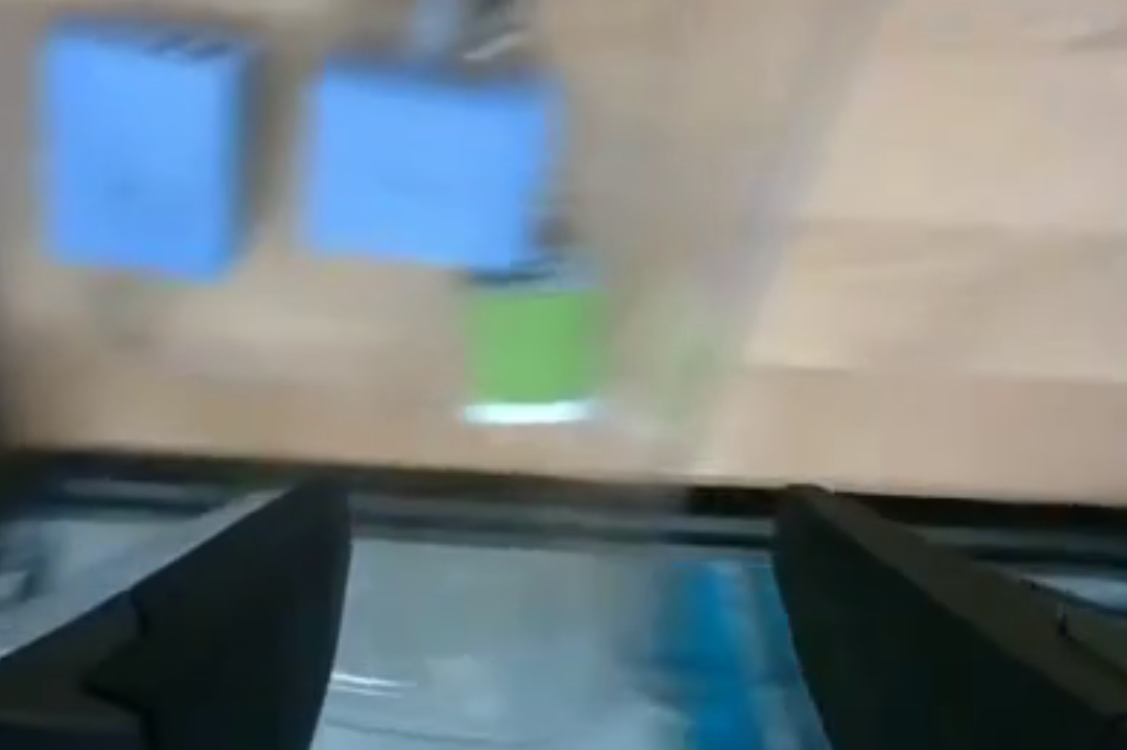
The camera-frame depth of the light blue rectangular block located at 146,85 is 0.21 m.
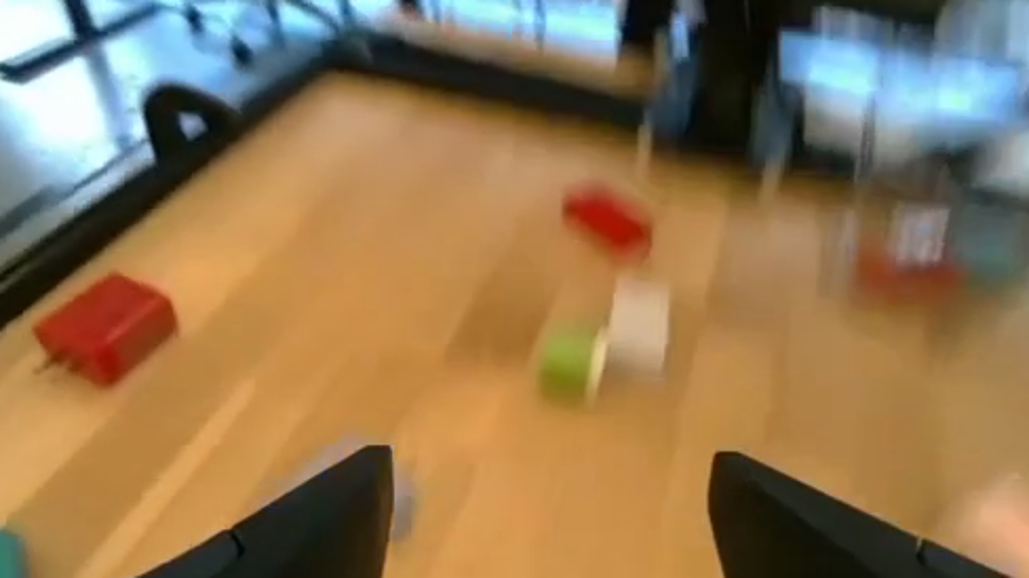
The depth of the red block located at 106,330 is 0.36 m.
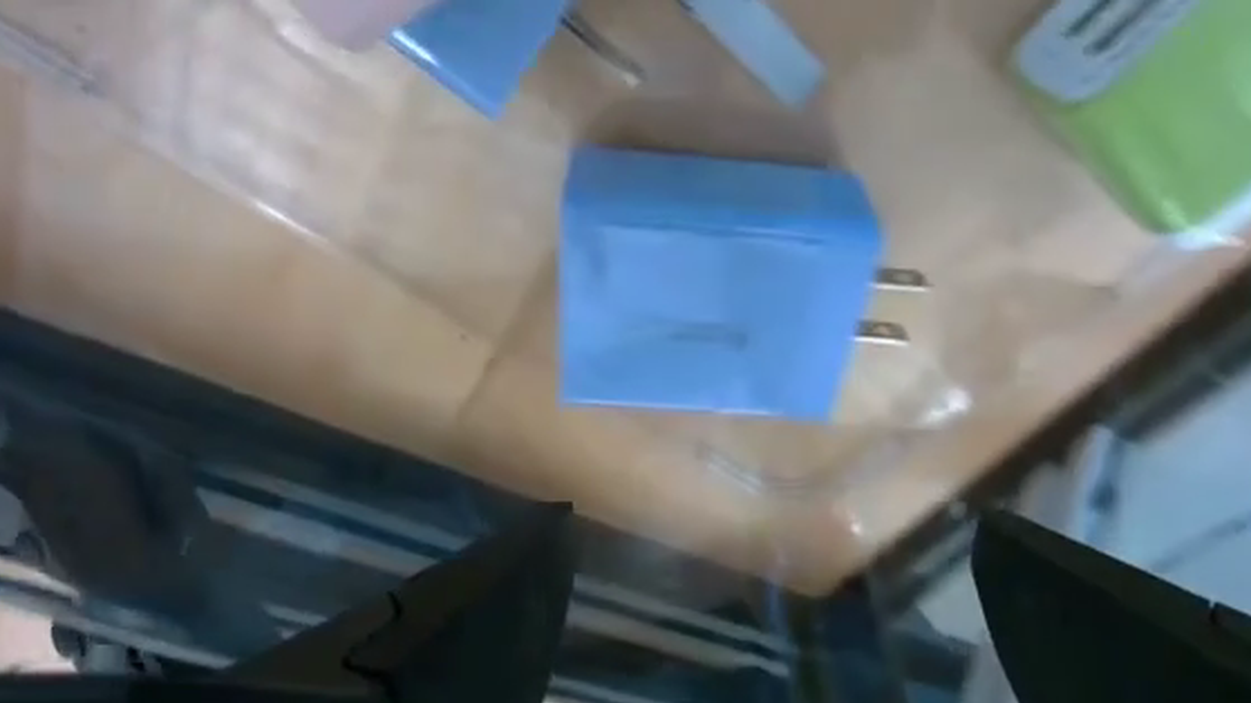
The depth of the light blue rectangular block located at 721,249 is 0.12 m.
